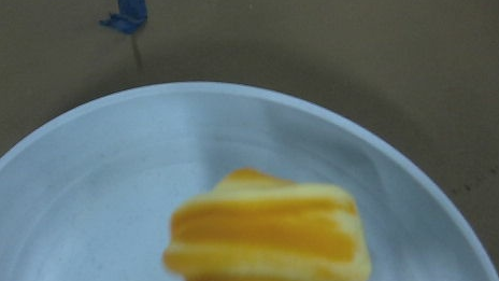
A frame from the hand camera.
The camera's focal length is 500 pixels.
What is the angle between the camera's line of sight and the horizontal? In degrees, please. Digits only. 84
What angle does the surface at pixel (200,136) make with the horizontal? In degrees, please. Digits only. 31
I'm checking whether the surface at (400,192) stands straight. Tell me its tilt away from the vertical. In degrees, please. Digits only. 61
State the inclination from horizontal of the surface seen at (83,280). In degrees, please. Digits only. 1
